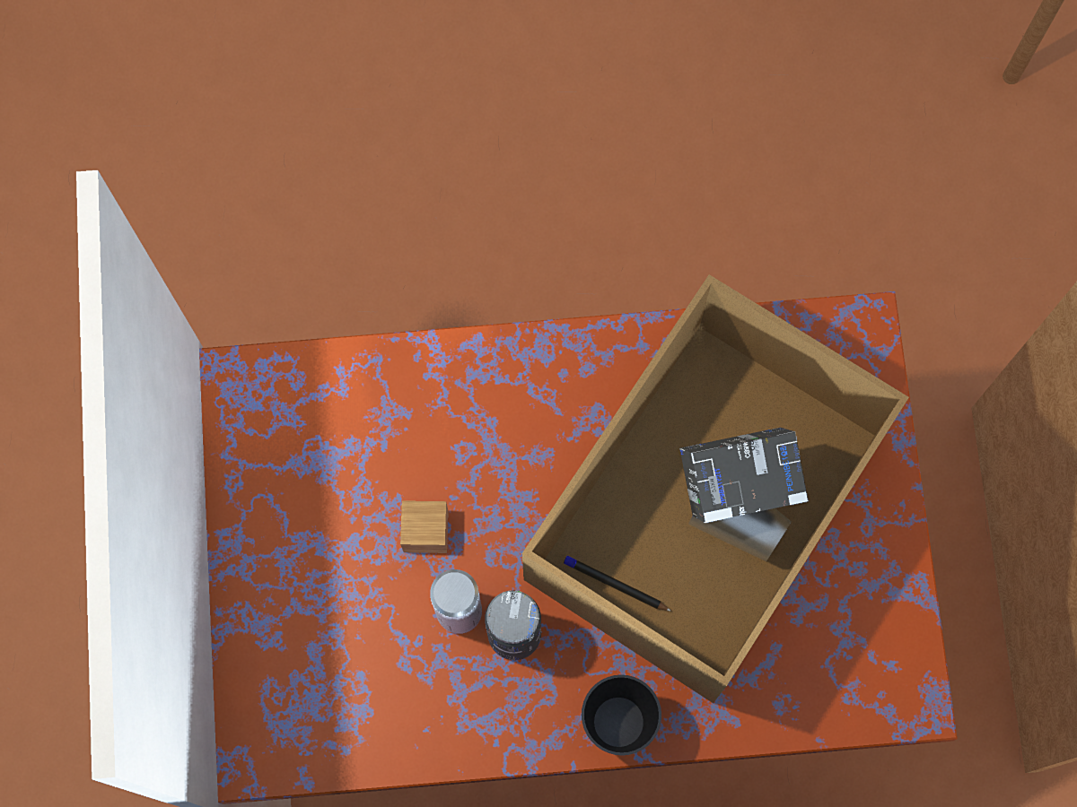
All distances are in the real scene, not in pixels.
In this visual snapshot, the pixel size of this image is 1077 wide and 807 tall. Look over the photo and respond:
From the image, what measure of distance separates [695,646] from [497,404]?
36.9cm

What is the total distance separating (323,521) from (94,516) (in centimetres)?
57.6

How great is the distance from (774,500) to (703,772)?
0.84 metres

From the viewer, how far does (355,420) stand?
231.8cm

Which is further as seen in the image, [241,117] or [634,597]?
[241,117]

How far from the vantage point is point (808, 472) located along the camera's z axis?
2.30 metres

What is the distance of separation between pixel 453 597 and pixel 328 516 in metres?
0.24

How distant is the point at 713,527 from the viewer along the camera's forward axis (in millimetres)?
2224

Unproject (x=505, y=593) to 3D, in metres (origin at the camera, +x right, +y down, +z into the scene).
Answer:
(-0.036, 0.207, 2.124)

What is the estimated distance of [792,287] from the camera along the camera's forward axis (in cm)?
306.6

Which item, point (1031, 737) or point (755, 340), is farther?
point (1031, 737)

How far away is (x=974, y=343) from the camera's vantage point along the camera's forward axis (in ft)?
9.98

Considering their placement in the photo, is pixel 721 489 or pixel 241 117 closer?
pixel 721 489

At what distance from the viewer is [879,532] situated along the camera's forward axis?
228.2 centimetres

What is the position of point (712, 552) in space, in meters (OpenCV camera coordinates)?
(0.203, 0.174, 2.273)

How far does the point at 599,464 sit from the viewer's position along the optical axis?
7.295ft

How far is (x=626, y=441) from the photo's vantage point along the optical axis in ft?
7.57
